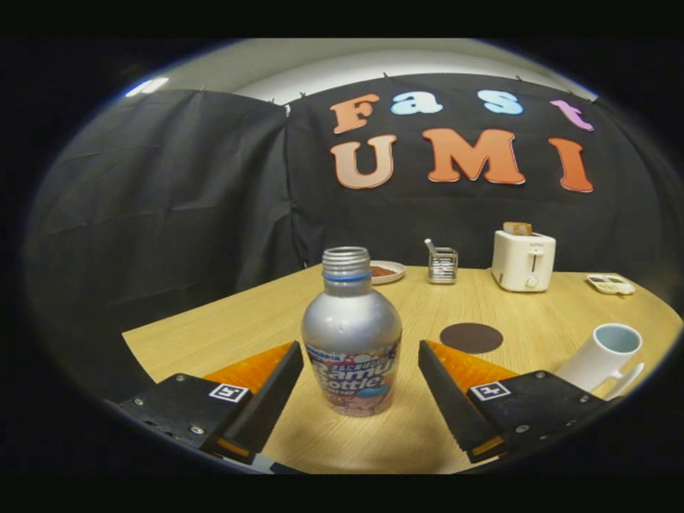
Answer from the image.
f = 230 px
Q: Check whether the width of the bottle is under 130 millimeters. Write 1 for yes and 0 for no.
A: 1
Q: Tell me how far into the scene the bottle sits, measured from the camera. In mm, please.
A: About 142 millimeters.
